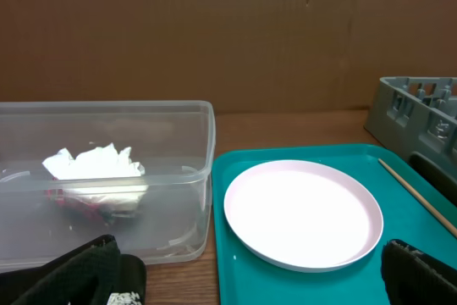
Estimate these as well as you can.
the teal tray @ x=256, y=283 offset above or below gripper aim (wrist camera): down by 6 inches
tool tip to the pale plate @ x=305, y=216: 10 inches
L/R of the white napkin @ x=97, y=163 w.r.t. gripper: left
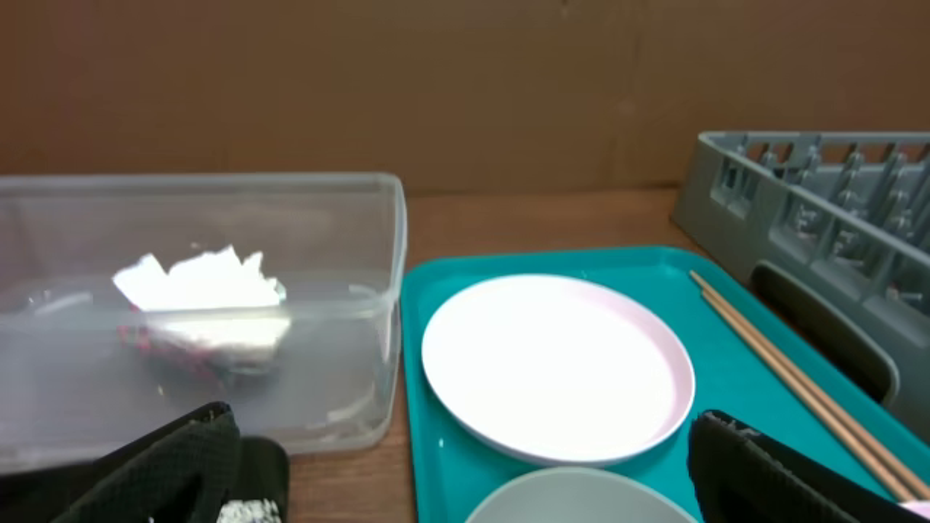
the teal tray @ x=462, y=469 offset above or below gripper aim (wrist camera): down by 6 inches
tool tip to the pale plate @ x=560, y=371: 10 inches
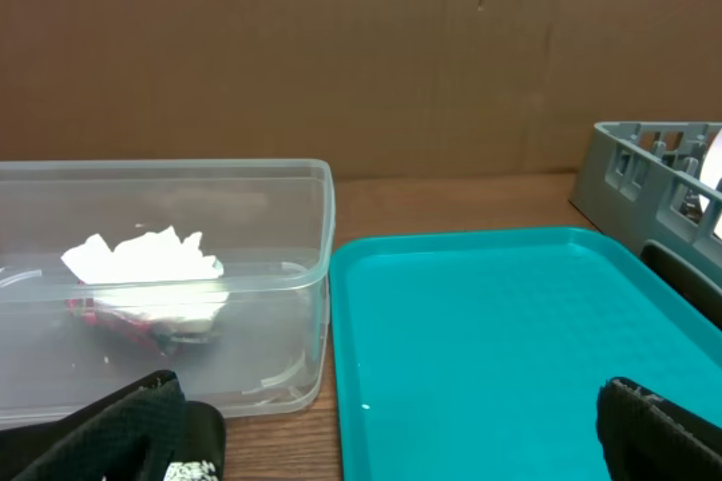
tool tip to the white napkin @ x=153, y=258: 12 inches
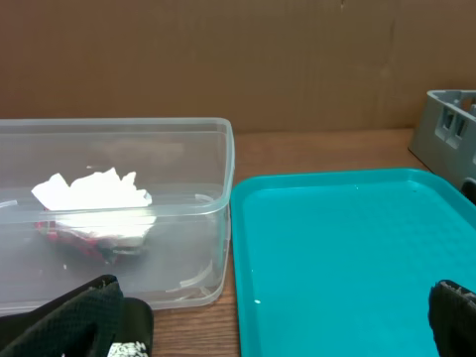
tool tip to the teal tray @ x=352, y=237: 11 inches
